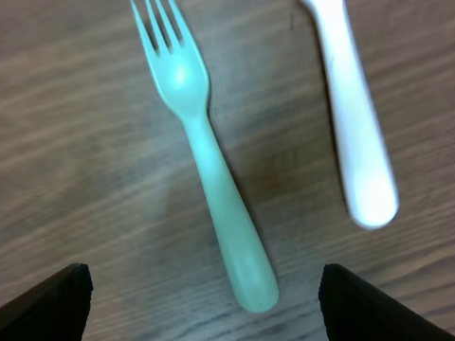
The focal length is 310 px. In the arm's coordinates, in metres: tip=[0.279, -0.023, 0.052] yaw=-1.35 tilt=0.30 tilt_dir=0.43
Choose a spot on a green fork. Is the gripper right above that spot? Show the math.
Green fork: at (209, 162)
Where the gripper would land: (209, 222)
Offset right in the image ≈ 0.000 m
Offset up in the image ≈ 0.031 m
Image right, in the arm's axes = (cos(yaw), sin(yaw)) = (cos(-1.35), sin(-1.35)) = (0.219, -0.976)
Image up, in the arm's axes = (-sin(yaw), cos(yaw)) = (0.976, 0.219)
Move = offset right * image right + offset up * image up = 0.000 * (0.219, -0.976) + 0.031 * (0.976, 0.219) = (0.030, 0.007) m
Goal = tip + move = (0.279, -0.023) + (0.030, 0.007) = (0.309, -0.016) m
Length of the move = sqrt(0.030^2 + 0.007^2) = 0.031 m
Lined up (within 0.02 m)? 0.031 >= 0.02, so no
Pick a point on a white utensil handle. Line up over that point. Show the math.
White utensil handle: at (358, 142)
Where the gripper would land: (209, 222)
Offset right in the image ≈ 0.069 m
Offset up in the image ≈ 0.041 m
Image right, in the arm's axes = (cos(yaw), sin(yaw)) = (cos(-1.35), sin(-1.35)) = (0.219, -0.976)
Image up, in the arm's axes = (-sin(yaw), cos(yaw)) = (0.976, 0.219)
Move = offset right * image right + offset up * image up = 0.069 * (0.219, -0.976) + 0.041 * (0.976, 0.219) = (0.055, -0.058) m
Goal = tip + move = (0.279, -0.023) + (0.055, -0.058) = (0.334, -0.081) m
Length of the move = sqrt(0.055^2 + (-0.058)^2) = 0.080 m
Lined up to begin with (within 0.02 m)? 0.080 >= 0.02, so no
